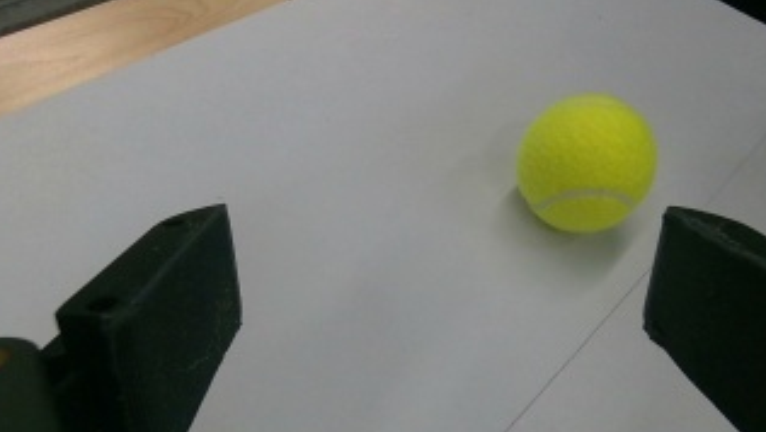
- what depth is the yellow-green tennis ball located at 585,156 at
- 0.234 meters
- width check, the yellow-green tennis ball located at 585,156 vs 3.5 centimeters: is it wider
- yes
